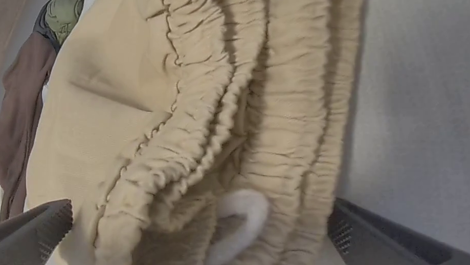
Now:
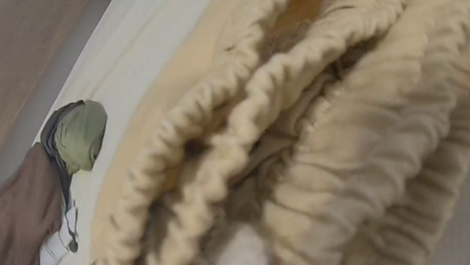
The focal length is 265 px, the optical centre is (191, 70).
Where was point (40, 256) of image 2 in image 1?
[41, 98]
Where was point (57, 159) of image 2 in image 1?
[49, 33]
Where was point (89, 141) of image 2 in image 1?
[73, 3]
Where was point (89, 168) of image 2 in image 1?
[75, 25]
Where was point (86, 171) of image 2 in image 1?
[73, 30]
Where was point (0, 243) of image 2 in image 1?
[8, 118]
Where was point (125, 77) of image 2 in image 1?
out of view
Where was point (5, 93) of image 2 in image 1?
out of view
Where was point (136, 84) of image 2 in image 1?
out of view
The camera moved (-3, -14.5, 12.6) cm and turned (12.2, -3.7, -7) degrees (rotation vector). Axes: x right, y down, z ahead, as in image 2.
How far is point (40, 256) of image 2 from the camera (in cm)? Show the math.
Same point in image 1: (41, 98)
Lens distortion: too large to triangulate
Depth by eye ≈ 28.0 cm
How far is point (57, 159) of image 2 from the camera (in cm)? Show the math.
Same point in image 1: (49, 33)
Lens distortion: too large to triangulate
Depth by eye ≈ 40.8 cm
